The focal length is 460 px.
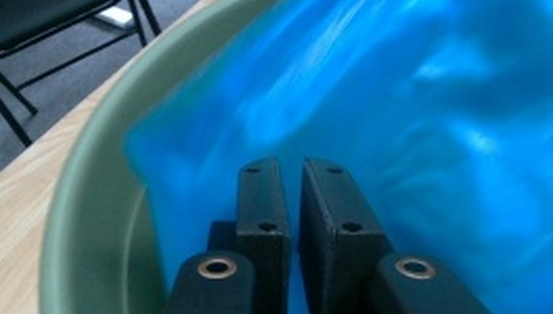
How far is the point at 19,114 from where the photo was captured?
1.449 metres

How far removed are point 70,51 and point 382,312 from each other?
175.6 centimetres

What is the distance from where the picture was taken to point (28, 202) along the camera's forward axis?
0.390 m

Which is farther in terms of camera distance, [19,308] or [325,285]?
[19,308]

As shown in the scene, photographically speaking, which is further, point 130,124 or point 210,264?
point 130,124

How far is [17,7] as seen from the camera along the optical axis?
994 millimetres

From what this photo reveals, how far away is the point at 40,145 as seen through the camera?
1.433 ft

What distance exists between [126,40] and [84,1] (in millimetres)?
651

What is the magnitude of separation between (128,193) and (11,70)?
1.716 meters

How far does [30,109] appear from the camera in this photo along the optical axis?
55.56 inches

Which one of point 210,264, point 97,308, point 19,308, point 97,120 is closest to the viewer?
point 210,264

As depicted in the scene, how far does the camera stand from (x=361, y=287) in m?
0.077

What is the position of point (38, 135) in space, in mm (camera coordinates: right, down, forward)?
(-739, -69, 1369)

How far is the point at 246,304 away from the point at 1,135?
161.0 centimetres

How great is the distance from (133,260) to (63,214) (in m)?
0.032

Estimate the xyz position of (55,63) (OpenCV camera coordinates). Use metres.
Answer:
(-0.777, -0.327, 1.565)

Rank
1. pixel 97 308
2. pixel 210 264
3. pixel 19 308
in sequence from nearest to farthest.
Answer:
pixel 210 264 → pixel 97 308 → pixel 19 308

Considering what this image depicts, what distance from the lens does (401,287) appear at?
0.066 m

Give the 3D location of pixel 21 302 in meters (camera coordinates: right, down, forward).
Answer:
(-0.193, 0.110, 0.325)

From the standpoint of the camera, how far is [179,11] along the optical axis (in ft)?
5.568

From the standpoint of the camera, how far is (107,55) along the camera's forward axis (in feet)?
5.199

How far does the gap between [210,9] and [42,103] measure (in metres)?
1.498
